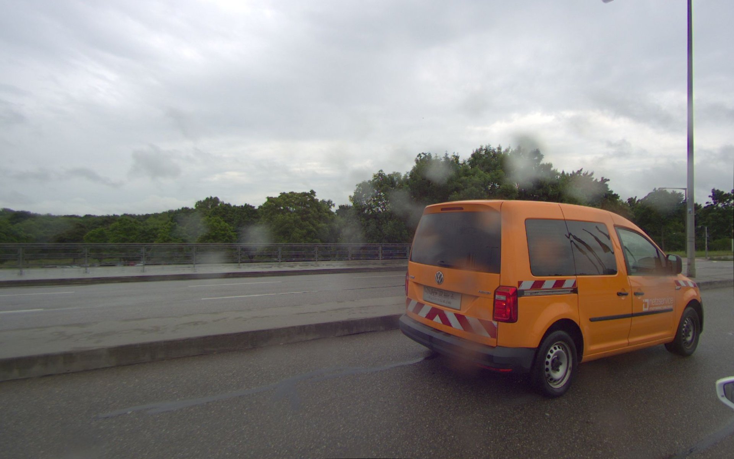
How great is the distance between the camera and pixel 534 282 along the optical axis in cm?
331

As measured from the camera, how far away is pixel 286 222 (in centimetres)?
6055

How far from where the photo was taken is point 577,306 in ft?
11.9

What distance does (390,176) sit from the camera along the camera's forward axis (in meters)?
28.6

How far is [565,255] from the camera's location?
12.1 feet

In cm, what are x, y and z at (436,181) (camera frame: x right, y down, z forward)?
(506, -374, 2873)

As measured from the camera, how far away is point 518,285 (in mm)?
3236

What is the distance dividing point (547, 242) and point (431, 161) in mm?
25208

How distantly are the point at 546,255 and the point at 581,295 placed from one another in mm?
628

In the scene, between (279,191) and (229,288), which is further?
(279,191)

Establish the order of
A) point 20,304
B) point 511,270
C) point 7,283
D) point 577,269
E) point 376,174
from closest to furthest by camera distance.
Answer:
point 511,270 < point 577,269 < point 20,304 < point 7,283 < point 376,174

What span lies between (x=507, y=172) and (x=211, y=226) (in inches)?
2505

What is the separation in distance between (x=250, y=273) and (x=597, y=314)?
1470 centimetres

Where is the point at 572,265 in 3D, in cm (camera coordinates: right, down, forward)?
(192, 31, 357)

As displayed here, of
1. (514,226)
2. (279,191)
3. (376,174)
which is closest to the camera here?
(514,226)

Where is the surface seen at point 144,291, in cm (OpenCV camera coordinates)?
(-612, 154, 1023)

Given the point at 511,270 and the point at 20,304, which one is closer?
the point at 511,270

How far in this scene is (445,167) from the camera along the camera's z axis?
94.3 ft

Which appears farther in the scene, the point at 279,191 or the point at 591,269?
the point at 279,191

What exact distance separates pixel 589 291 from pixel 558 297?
25.2 inches

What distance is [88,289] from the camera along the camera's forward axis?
1033 centimetres

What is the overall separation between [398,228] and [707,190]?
92921mm

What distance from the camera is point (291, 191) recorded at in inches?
2607
